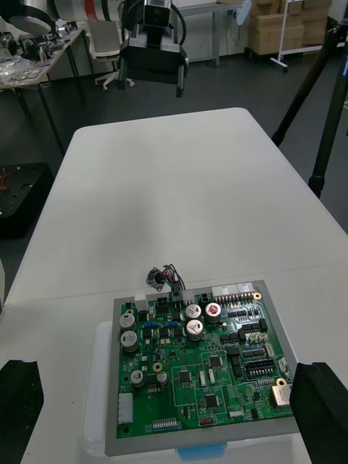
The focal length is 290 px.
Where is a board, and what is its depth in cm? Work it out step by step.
Position in the image: (239, 366)
Edges: (119, 369), (282, 352)
Size in the image = sqrt((282 - 119)^2 + (369 - 352)^2) = 164 px
True size ≈ 17.1 cm
Depth = focal length * true size / size in the image = 290 * 17.1 / 164 = 30.2 cm
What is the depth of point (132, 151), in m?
1.00
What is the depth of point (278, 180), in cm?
78.3
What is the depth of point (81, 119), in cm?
321.2
